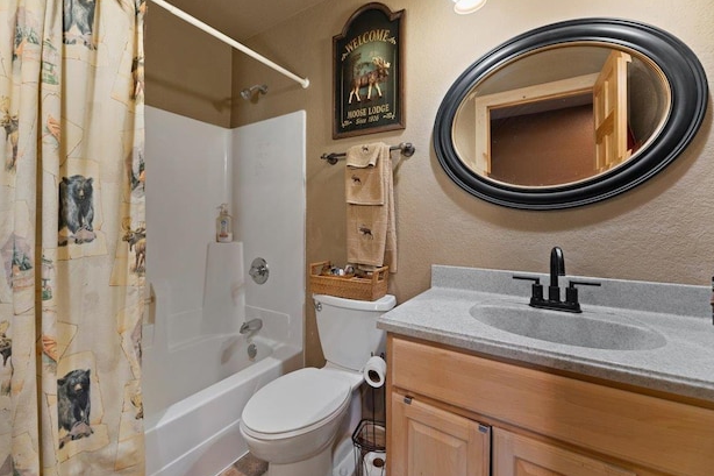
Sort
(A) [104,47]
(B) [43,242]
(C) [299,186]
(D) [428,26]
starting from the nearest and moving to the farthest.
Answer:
(B) [43,242]
(A) [104,47]
(D) [428,26]
(C) [299,186]

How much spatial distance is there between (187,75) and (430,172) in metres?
1.73

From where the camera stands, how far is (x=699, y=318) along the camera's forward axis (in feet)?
3.23

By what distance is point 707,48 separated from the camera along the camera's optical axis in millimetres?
998

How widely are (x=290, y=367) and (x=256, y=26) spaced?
214 centimetres

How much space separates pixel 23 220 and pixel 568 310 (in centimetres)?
167

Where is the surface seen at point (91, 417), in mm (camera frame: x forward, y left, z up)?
(994, 876, -588)

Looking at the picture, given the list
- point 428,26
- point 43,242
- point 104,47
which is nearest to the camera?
point 43,242

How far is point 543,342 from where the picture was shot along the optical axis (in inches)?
30.8

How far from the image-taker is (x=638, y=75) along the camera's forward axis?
108 centimetres

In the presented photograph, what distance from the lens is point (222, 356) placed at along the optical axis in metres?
2.00

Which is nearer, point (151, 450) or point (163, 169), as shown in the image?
point (151, 450)

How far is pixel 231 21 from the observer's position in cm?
192

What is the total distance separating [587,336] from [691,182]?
0.61 m

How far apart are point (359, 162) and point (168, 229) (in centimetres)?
128

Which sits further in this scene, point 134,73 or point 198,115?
point 198,115

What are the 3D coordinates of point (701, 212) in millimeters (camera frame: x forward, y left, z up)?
(1010, -1110, 84)

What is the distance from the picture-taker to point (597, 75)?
1.14 meters

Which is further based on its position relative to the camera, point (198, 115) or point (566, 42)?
point (198, 115)

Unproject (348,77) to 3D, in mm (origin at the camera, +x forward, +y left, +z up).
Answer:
(1662, 50, 876)

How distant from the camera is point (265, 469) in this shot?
144 centimetres

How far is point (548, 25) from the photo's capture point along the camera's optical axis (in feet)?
3.94

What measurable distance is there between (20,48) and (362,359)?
1.57 m
